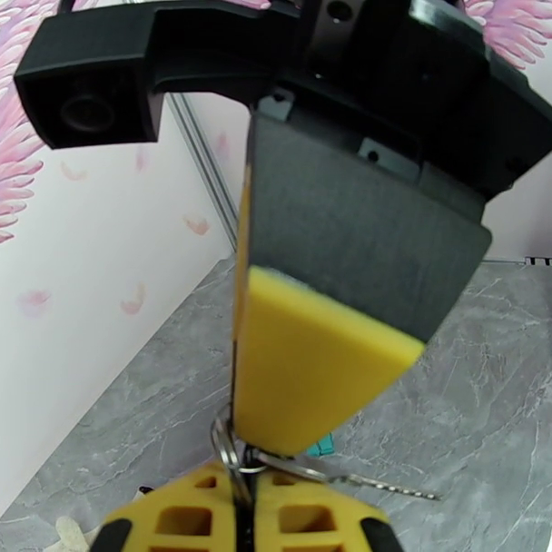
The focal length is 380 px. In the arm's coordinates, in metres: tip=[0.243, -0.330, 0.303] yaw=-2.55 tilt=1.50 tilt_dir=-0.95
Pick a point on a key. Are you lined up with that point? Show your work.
Key: pixel (303, 467)
Where the gripper would land, going straight down: (258, 470)
Offset right in the picture ≈ 0.014 m
Offset up in the picture ≈ -0.007 m
Picture right, in the arm's axes = (cos(yaw), sin(yaw)) = (cos(-2.55), sin(-2.55)) = (-0.830, -0.558)
Picture up, in the arm's axes = (-sin(yaw), cos(yaw)) = (0.558, -0.830)
Move = offset right · picture right + offset up · picture up = 0.014 · (-0.830, -0.558) + (-0.007) · (0.558, -0.830) = (-0.016, -0.002) m
New position = tip + move = (0.243, -0.330) + (-0.016, -0.002) = (0.227, -0.332) m
Length of the move = √((-0.016)² + (-0.002)²) = 0.016 m
Lined up (within 0.02 m)? 0.016 < 0.02, so yes
